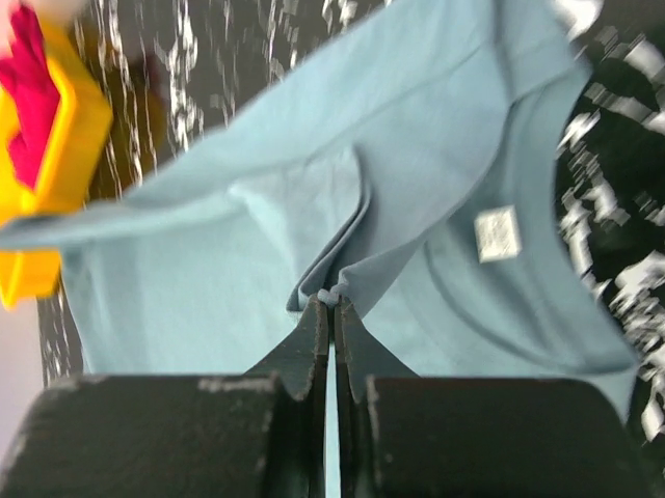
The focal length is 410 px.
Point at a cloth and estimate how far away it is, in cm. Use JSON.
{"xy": [26, 80], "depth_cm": 48.7}
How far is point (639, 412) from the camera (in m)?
0.190
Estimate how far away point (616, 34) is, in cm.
19.4
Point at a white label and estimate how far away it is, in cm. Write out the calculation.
Pixel: (497, 232)
Edges: (493, 210), (501, 258)
Apparent size = sqrt((501 - 493)**2 + (258 - 210)**2) = 49 px
True size ~ 2.7 cm
Distance = focal length * true size / apparent size = 410 * 2.7 / 49 = 22.6 cm
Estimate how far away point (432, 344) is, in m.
0.253
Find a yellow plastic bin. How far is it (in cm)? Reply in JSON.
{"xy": [81, 125], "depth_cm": 48.9}
